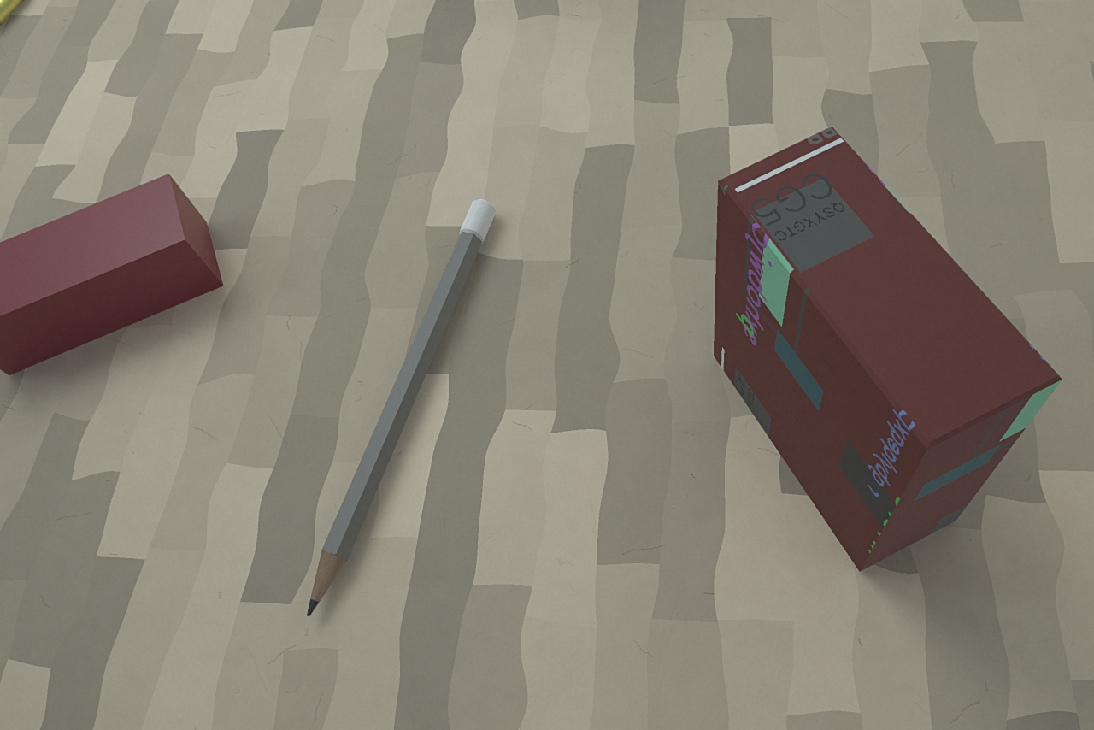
Which is at a greater distance from the camera, the box located at (864, 347) or the spot at (373, 352)? Format: JSON
Answer:
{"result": "spot at (373, 352)"}
Can you tell if the pencil located at (400, 401) is closer to the camera than the spot at (738, 317)? Format: JSON
Answer:
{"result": false}
From where the camera stands, is the spot at (451, 304) or the spot at (795, 452) closer? Format: JSON
Answer:
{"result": "spot at (795, 452)"}
